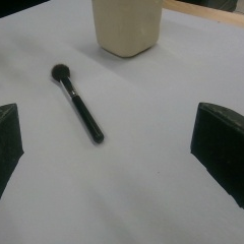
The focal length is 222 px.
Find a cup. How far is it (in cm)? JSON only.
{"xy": [125, 25], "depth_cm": 29.8}
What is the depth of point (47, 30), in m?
0.453
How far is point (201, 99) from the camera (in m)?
0.255
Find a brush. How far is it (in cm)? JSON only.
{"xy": [77, 104], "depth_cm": 26.5}
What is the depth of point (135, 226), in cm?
16.7
